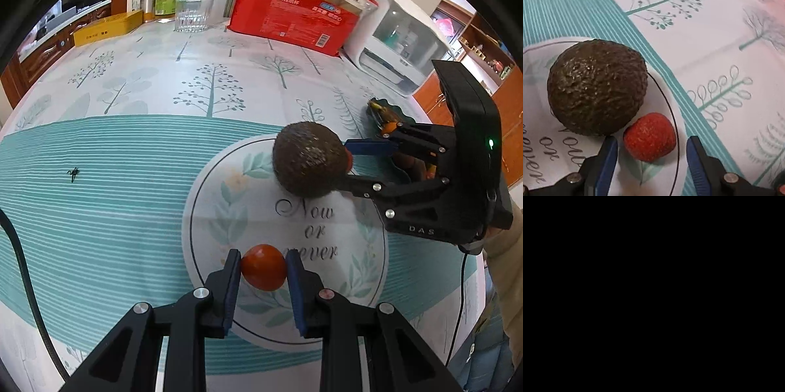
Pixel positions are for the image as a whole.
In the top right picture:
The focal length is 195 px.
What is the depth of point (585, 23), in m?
0.188
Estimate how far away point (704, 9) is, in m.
0.221
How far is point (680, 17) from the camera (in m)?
0.206
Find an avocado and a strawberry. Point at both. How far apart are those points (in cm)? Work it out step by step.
Avocado: pixel (597, 91), depth ≈ 9.6 cm
Strawberry: pixel (650, 136), depth ≈ 11.2 cm
Offset in the image plane ≈ 3.8 cm
Depth offset = 11.2 − 9.6 = 1.6 cm
Total distance = √(offset in the image plane² + depth offset²) = √(3.8² + 1.6²) = 4.1 cm
